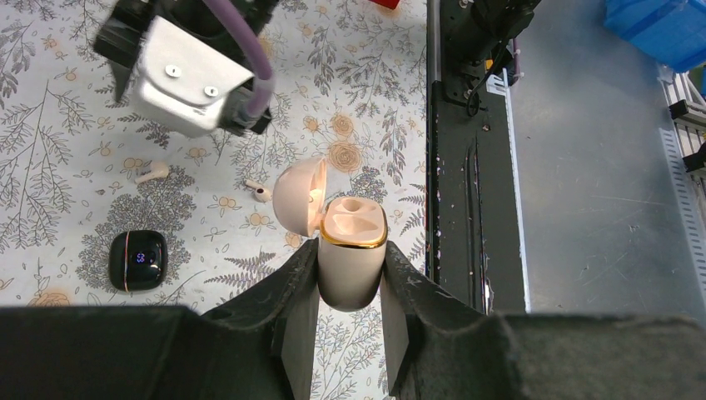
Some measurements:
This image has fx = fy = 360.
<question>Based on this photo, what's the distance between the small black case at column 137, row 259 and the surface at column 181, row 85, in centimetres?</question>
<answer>19 centimetres</answer>
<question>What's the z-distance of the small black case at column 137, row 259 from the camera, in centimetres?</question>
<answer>31 centimetres</answer>
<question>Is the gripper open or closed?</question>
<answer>Closed on an object</answer>
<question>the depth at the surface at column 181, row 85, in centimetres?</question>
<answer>18 centimetres</answer>
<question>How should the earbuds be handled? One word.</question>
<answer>Gently</answer>
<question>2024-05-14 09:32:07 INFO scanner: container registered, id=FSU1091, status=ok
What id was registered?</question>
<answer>FSU1091</answer>
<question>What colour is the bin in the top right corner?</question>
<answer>Blue</answer>
